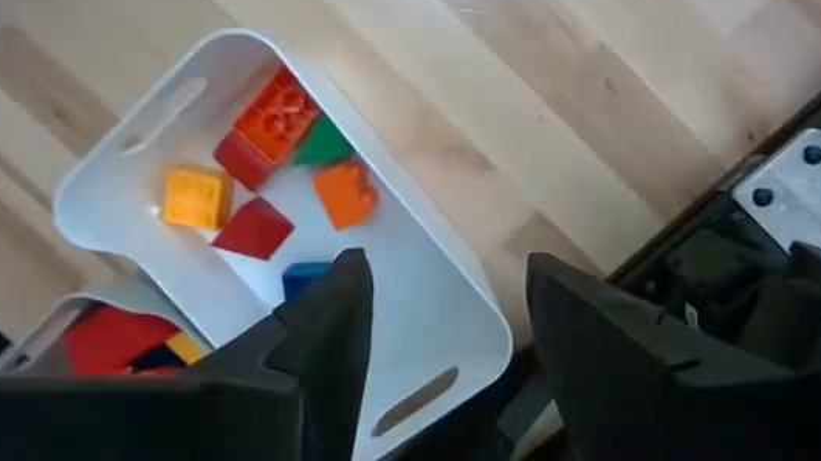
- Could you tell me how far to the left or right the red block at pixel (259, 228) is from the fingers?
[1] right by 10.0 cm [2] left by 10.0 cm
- [2] left by 10.0 cm
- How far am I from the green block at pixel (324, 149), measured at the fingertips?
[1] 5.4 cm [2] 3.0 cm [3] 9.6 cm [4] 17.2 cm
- [4] 17.2 cm
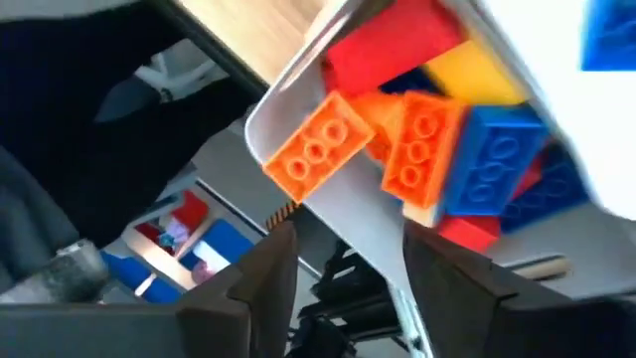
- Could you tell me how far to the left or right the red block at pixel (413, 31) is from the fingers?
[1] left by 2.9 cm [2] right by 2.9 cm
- [2] right by 2.9 cm
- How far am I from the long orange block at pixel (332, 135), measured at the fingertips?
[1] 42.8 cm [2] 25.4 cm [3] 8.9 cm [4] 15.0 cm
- [3] 8.9 cm
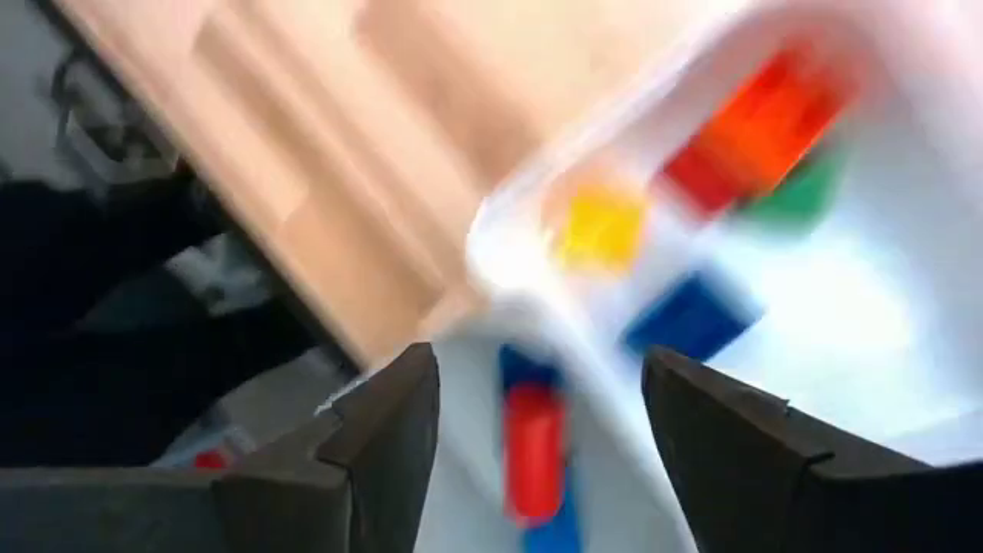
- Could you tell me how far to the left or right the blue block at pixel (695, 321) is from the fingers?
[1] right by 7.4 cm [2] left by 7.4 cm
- [1] right by 7.4 cm
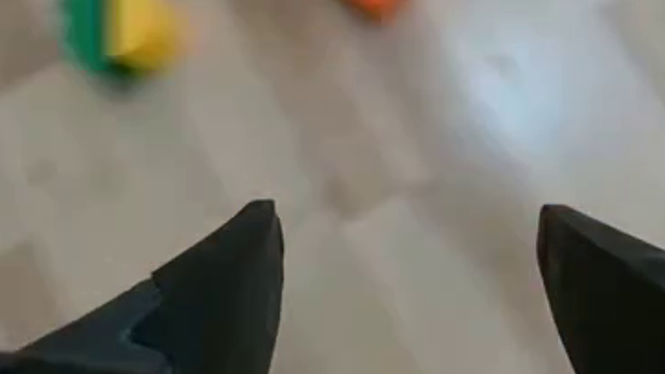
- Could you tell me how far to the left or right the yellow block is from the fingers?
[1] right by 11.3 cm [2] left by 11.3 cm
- [2] left by 11.3 cm
